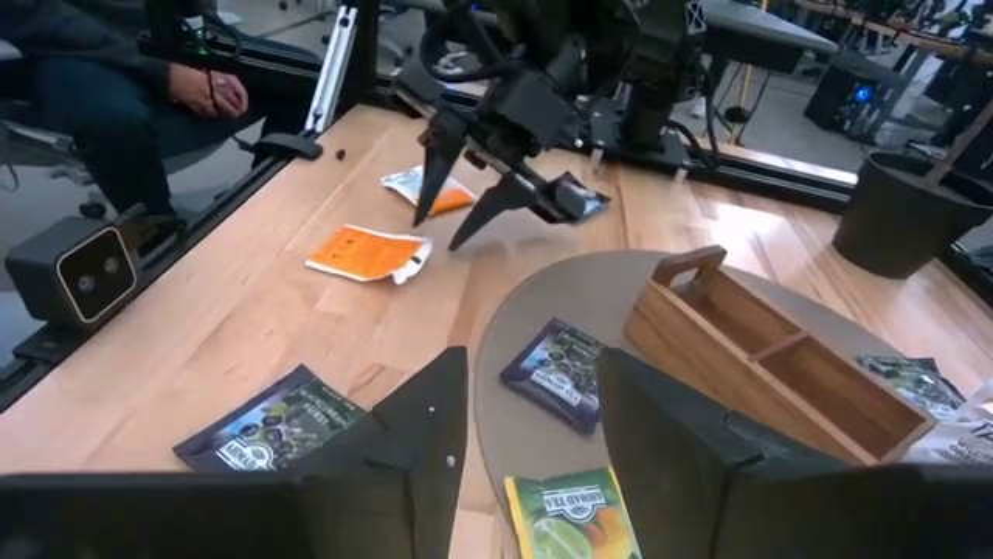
Q1. Based on this wrist cam shot, is the yellow-green packet @ (567, 506) left of where the TCP is now? Return a boolean.
A1. False

Q2. Give the horizontal offset in the image from the fingertips to the orange-and-white packet @ (363, 255). Use a full sentence.
A2. To line the gripper up with the orange-and-white packet @ (363, 255), it needs to move 110 millimetres to the left.

Q3. How far back from the lens is the yellow-green packet @ (567, 506)? Use a full sentence.
A3. The distance between the camera and the yellow-green packet @ (567, 506) comes out to 245 millimetres.

Q4. Determine the axial distance between the fingertips and the orange-and-white packet @ (363, 255). Use a full sentence.
A4. Projected onto the approach axis, the distance from the fingertips to the orange-and-white packet @ (363, 255) comes to 273 millimetres.

